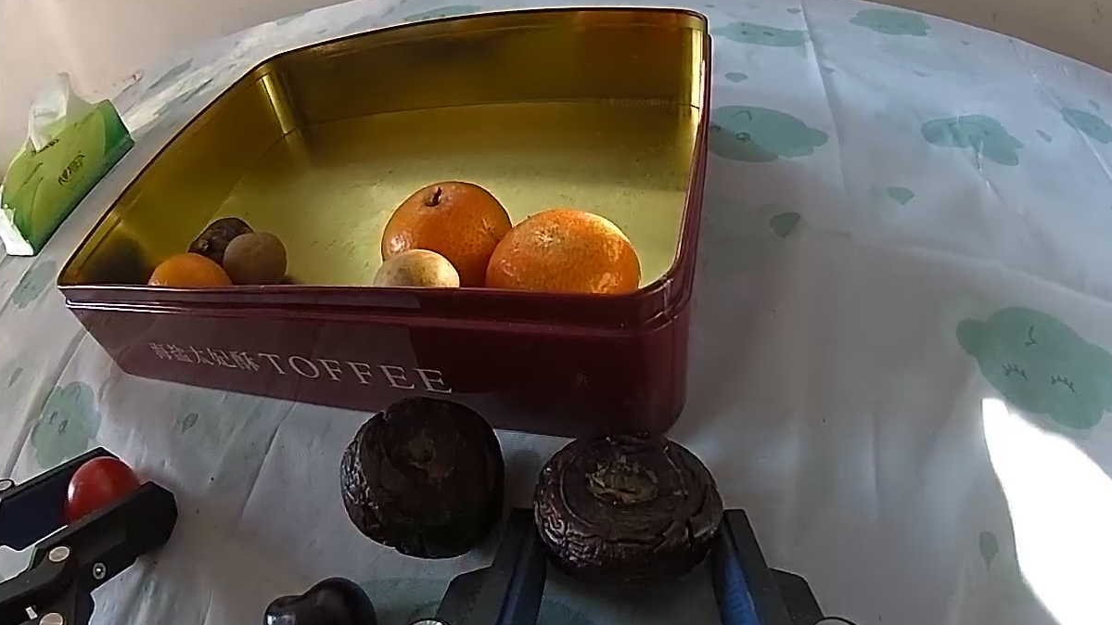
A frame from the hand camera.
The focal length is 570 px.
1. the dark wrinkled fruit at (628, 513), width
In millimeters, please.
approx. 37 mm
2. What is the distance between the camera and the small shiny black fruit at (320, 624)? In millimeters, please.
approx. 99 mm
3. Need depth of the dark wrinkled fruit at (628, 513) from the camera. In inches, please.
approx. 4.2 in
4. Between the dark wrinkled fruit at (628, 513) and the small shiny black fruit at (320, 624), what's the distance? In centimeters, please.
approx. 7.0 cm
